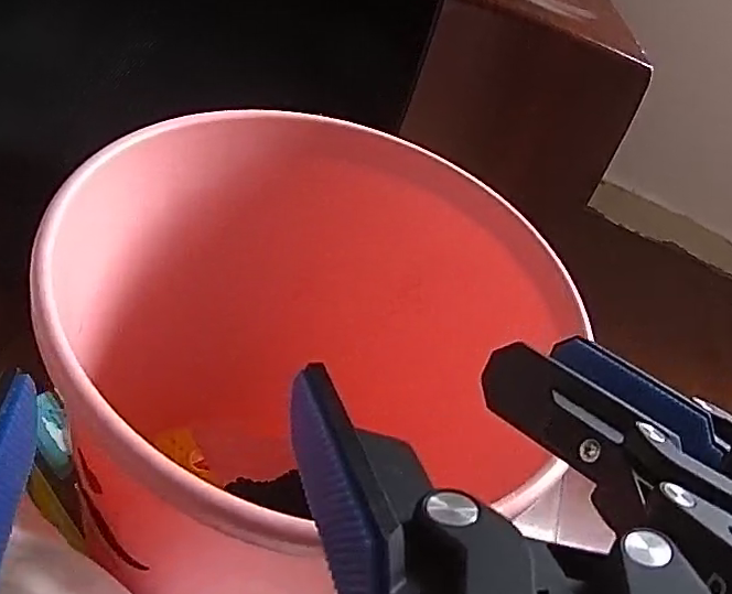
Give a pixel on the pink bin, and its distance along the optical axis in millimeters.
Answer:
(174, 558), 225 millimeters

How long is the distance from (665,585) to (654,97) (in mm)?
1331

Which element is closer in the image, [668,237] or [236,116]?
[236,116]

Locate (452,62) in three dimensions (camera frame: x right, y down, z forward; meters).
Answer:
(0.073, -0.177, 0.505)

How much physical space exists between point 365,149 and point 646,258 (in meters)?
1.192

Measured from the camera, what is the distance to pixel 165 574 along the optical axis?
0.247 m

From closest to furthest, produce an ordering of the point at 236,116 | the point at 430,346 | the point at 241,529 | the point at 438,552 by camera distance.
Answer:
the point at 438,552
the point at 241,529
the point at 236,116
the point at 430,346

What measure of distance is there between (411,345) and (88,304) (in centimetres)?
18.2

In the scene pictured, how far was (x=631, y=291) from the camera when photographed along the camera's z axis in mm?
1259

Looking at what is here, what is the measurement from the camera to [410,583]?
0.079 meters

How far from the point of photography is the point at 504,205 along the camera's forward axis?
324mm

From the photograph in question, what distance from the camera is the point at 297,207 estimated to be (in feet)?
1.148

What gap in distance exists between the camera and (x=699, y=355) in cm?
119.4

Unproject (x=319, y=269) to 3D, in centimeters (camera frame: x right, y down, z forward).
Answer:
(-2.6, -1.5, 37.4)

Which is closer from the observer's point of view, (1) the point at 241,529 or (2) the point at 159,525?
(1) the point at 241,529

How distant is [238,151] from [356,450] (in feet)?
0.813

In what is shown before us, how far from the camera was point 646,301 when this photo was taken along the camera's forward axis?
4.110ft

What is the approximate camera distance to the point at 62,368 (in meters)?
0.185
